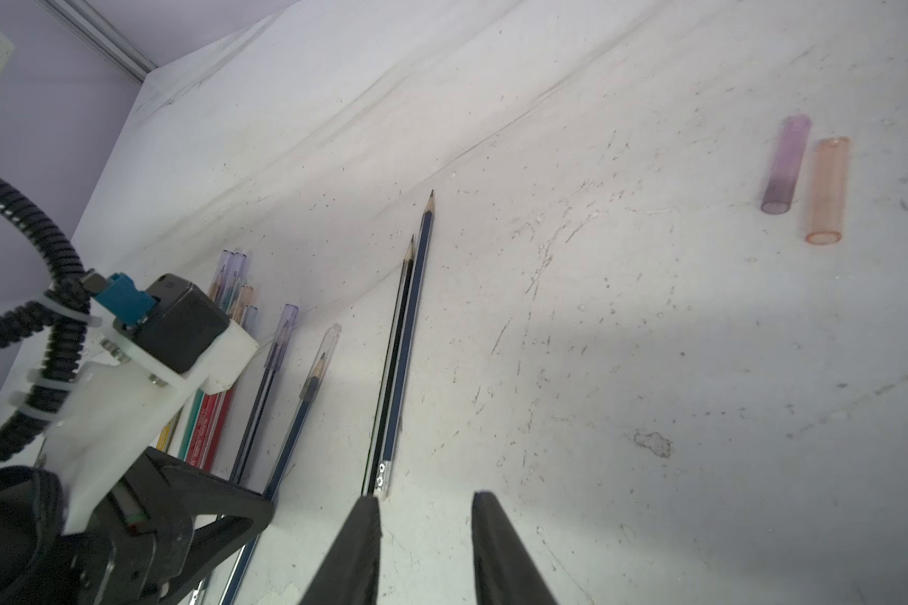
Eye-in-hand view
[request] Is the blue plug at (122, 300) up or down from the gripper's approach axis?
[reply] up
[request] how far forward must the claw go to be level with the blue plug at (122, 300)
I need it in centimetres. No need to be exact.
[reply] 7 centimetres
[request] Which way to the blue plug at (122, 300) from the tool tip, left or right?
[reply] left
